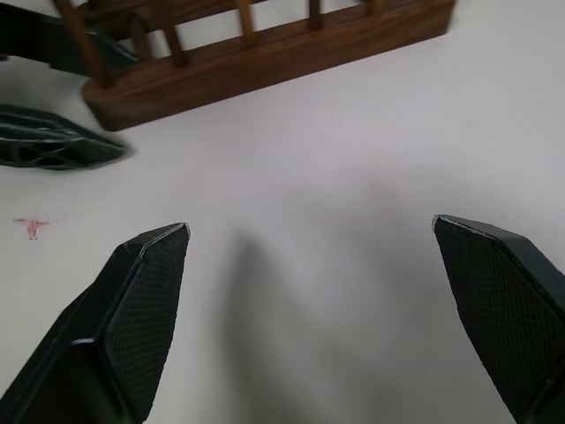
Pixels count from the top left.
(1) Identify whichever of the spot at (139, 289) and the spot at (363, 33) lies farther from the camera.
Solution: The spot at (363, 33).
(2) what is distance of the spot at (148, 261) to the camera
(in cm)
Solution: 7.3 centimetres.
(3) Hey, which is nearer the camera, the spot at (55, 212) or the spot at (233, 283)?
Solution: The spot at (233, 283).
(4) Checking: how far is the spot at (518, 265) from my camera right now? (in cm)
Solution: 6.7 centimetres.
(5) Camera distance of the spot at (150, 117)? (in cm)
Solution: 18.3 centimetres.
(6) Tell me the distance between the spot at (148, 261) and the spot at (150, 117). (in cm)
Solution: 13.2 centimetres.
